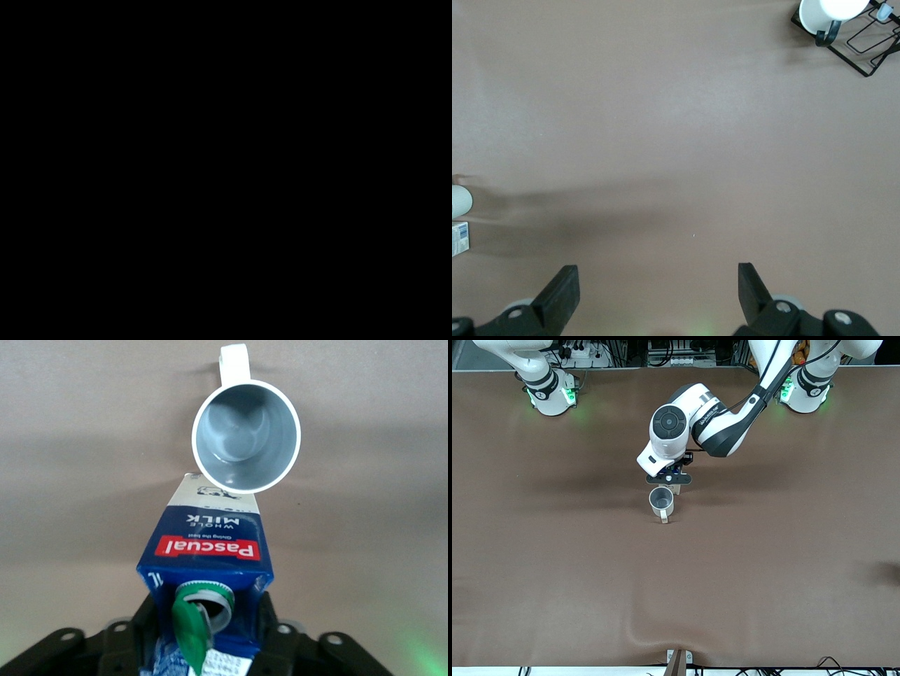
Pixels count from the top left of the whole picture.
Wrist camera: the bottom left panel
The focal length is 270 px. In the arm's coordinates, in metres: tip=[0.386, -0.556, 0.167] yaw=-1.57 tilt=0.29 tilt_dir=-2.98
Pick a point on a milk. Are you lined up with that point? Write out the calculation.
Milk: pixel (210, 550)
Spot straight below the gripper: (209, 613)
Offset right in the image ≈ 0.002 m
Offset up in the image ≈ 0.046 m
Image right, in the arm's axes = (cos(yaw), sin(yaw)) = (cos(-1.57), sin(-1.57)) = (0.001, -1.000)
Image up, in the arm's axes = (-sin(yaw), cos(yaw)) = (1.000, 0.001)
Move = offset right * image right + offset up * image up = 0.002 * (0.001, -1.000) + 0.046 * (1.000, 0.001) = (0.046, -0.002) m
New position = tip + move = (0.386, -0.556) + (0.046, -0.002) = (0.432, -0.558) m
Length of the move = sqrt(0.046^2 + (-0.002)^2) = 0.046 m
Lined up (within 0.02 m)? 0.046 >= 0.02, so no
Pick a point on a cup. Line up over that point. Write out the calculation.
Cup: pixel (246, 436)
Spot straight below the gripper: (209, 613)
Offset right in the image ≈ 0.040 m
Offset up in the image ≈ 0.087 m
Image right, in the arm's axes = (cos(yaw), sin(yaw)) = (cos(-1.57), sin(-1.57)) = (0.001, -1.000)
Image up, in the arm's axes = (-sin(yaw), cos(yaw)) = (1.000, 0.001)
Move = offset right * image right + offset up * image up = 0.040 * (0.001, -1.000) + 0.087 * (1.000, 0.001) = (0.087, -0.040) m
New position = tip + move = (0.386, -0.556) + (0.087, -0.040) = (0.473, -0.596) m
Length of the move = sqrt(0.087^2 + (-0.040)^2) = 0.096 m
Lined up before moving (within 0.02 m)? 0.096 >= 0.02, so no
